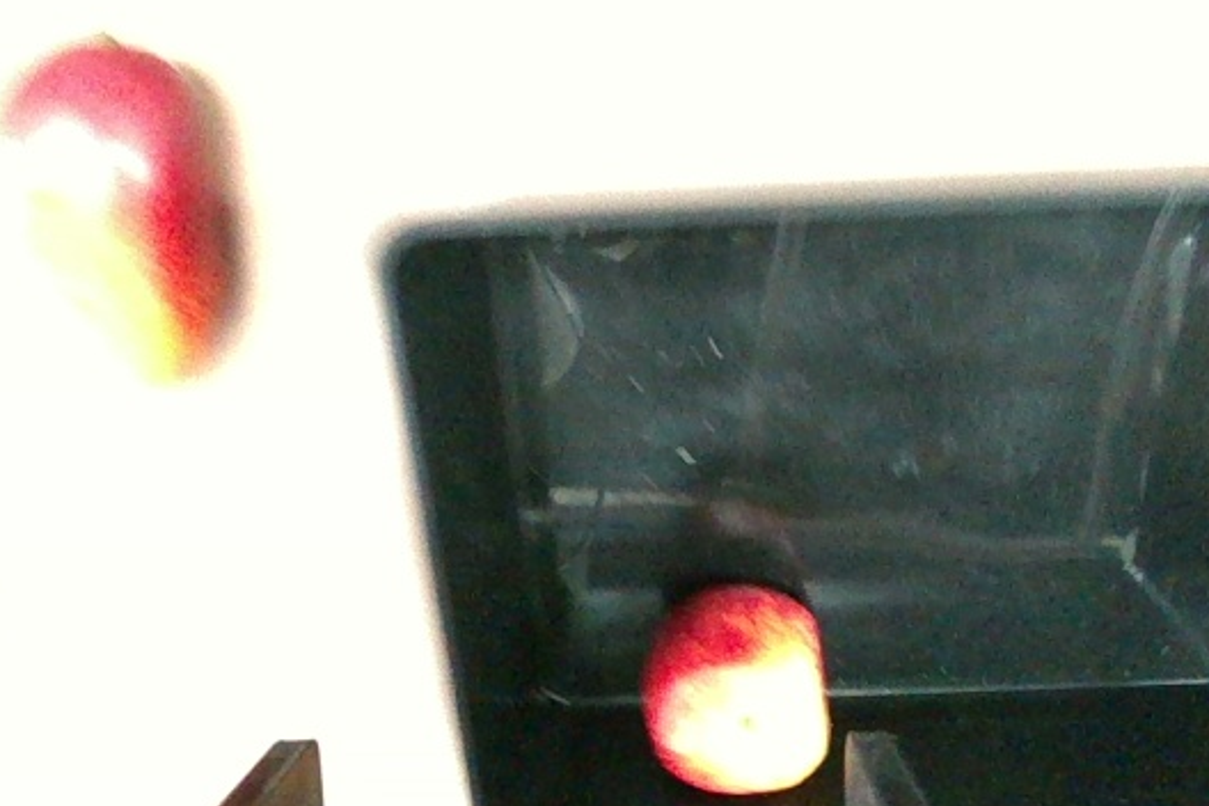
depth reading for the apple located at (738, 724)	32.0 cm
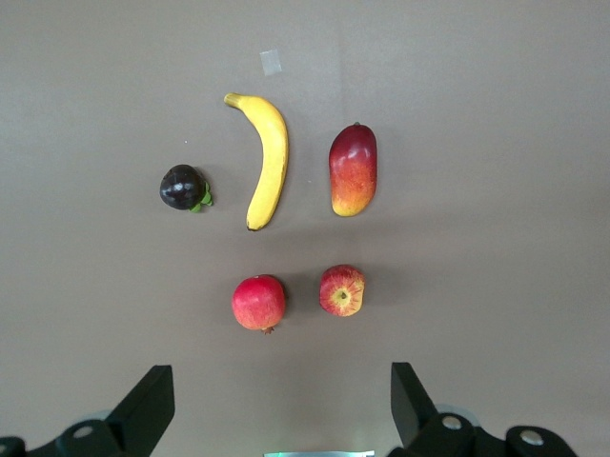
depth reading for the apple located at (341, 285)	50.7 cm
